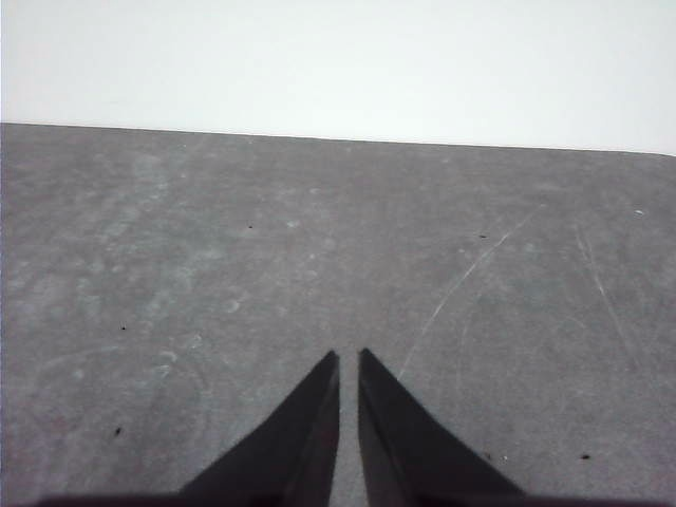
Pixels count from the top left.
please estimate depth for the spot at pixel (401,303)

367 mm

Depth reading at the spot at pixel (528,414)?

281 mm

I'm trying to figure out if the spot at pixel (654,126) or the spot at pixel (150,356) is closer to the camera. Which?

The spot at pixel (150,356)

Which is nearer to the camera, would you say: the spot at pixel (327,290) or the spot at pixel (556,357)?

The spot at pixel (556,357)

